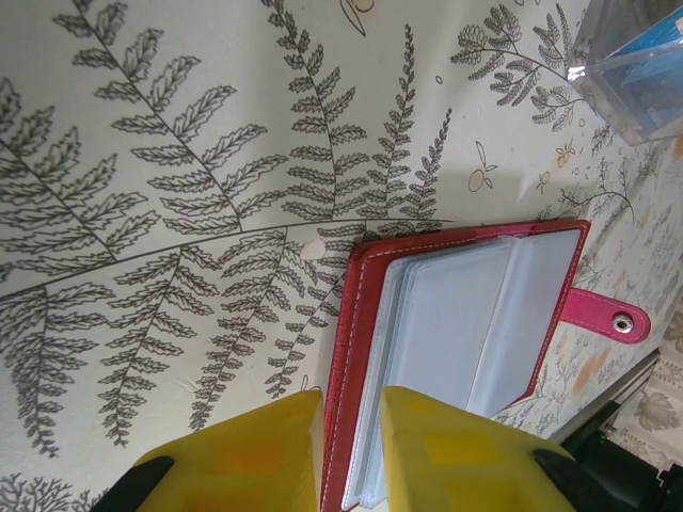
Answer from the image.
- How far do the arm's fingertips sit from the card holder at (x=513, y=271) (metres)? Number only.
= 0.098
